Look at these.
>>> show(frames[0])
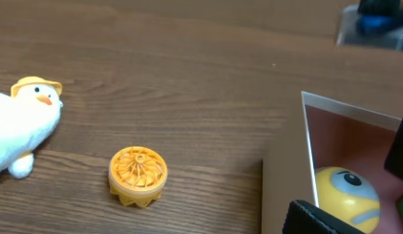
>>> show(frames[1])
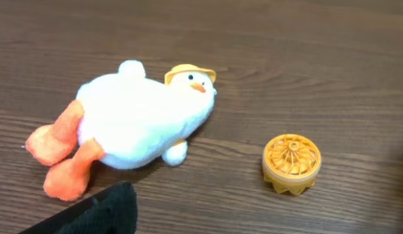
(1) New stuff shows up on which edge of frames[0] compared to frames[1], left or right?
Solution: right
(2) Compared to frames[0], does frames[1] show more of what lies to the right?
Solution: no
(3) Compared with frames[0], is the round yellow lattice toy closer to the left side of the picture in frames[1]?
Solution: no
